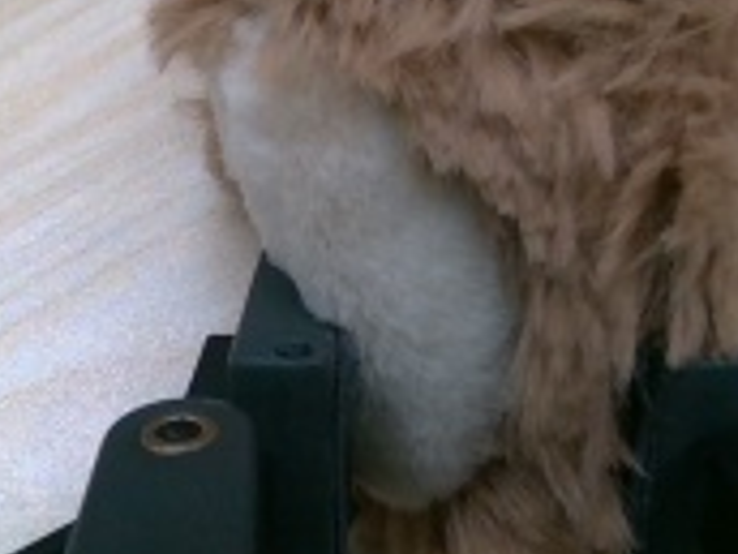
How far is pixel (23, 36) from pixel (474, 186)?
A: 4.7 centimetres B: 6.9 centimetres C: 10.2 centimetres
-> C
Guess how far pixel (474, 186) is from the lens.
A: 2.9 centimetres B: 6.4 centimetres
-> B
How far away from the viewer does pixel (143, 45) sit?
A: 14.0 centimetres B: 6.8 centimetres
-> A
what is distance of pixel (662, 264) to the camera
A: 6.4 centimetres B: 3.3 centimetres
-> A
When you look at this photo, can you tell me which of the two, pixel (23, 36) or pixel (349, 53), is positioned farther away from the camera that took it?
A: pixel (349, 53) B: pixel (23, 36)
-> B
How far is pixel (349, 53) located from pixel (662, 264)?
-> 2.6 centimetres
